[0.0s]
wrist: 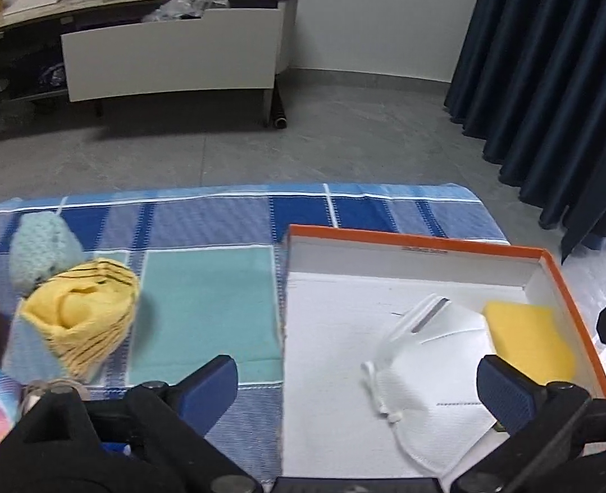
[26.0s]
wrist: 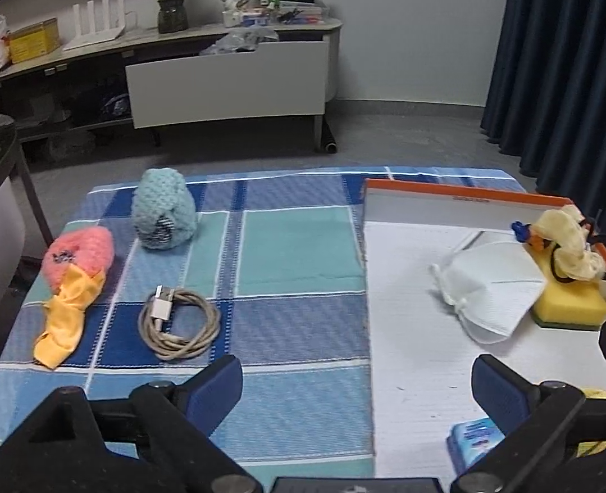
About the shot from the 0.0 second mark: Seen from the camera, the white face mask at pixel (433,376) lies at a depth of 24.5 centimetres.
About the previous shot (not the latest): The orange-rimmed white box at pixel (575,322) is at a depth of 27.3 centimetres.
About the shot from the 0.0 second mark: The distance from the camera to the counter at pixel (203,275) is 35.5 centimetres.
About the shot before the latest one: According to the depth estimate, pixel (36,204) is 41.4 centimetres from the camera.
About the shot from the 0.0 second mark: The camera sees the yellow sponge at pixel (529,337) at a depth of 28.4 centimetres.
